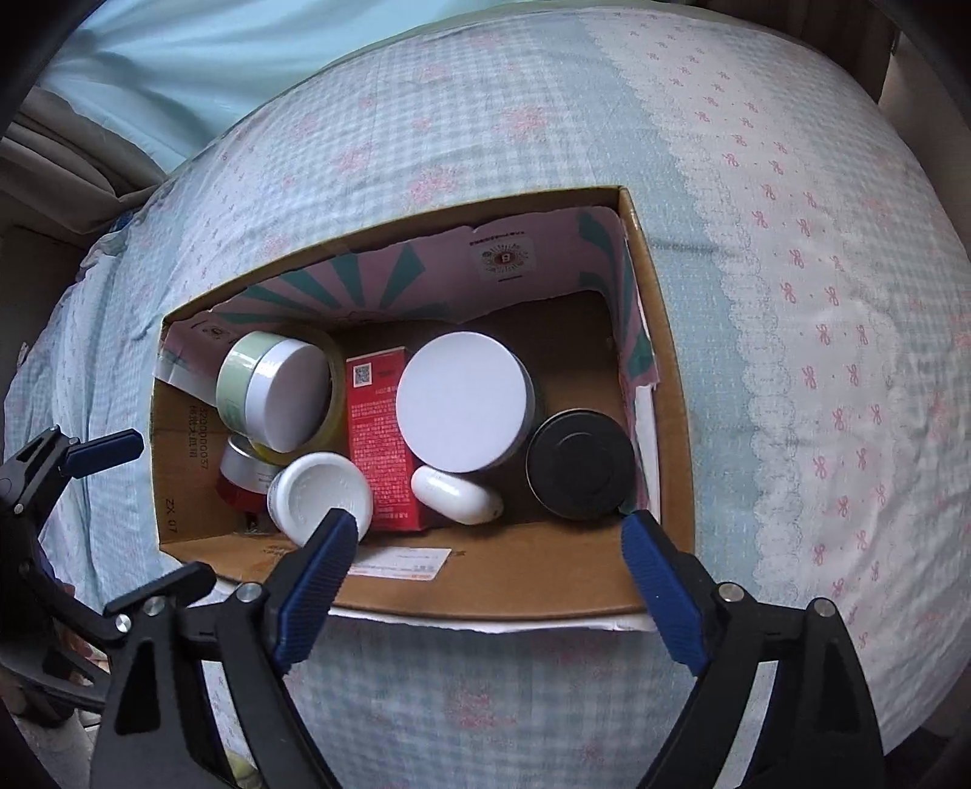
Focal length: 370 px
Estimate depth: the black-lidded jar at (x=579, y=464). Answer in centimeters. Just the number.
16.5
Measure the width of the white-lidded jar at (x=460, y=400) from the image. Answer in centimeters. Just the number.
6.7
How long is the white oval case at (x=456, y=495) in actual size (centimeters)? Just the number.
4.9
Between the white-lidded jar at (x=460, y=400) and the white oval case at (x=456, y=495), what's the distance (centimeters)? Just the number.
4.5
